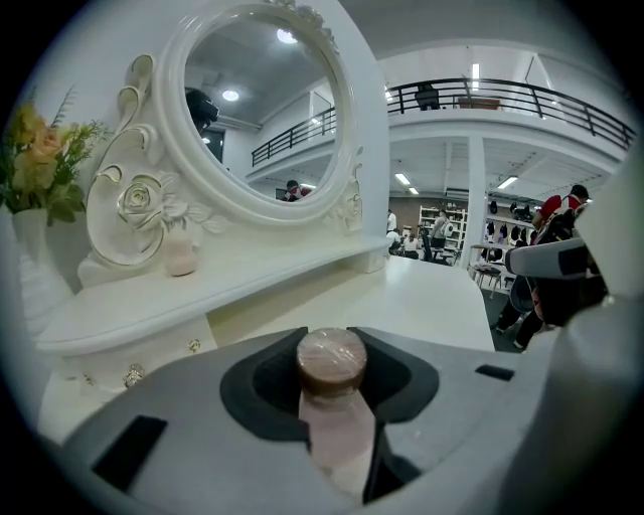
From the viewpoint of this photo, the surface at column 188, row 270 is 15.3 cm away.
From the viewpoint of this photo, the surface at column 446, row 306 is 25.3 cm away.
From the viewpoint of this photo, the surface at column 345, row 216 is 46.5 cm away.
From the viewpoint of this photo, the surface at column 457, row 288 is 32.4 cm away.
